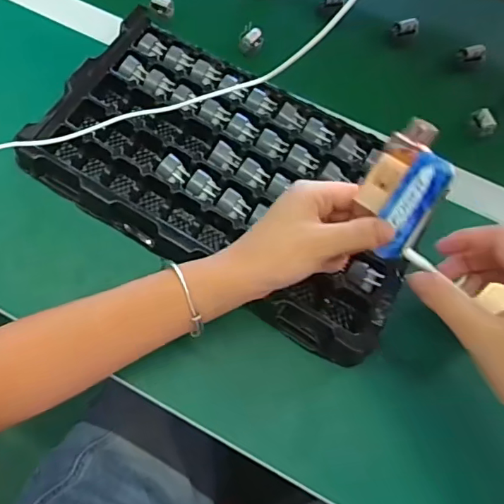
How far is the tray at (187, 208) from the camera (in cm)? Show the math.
Opposite edges: (69, 76), (402, 284)
True span ~ 38.0 cm
Apparent span = sqrt((402 - 69)**2 + (284 - 76)**2) = 393 px
Focal length ~ 530 px
Distance = focal length * true span / apparent span = 530 * 38.0 / 393 = 51.2 cm
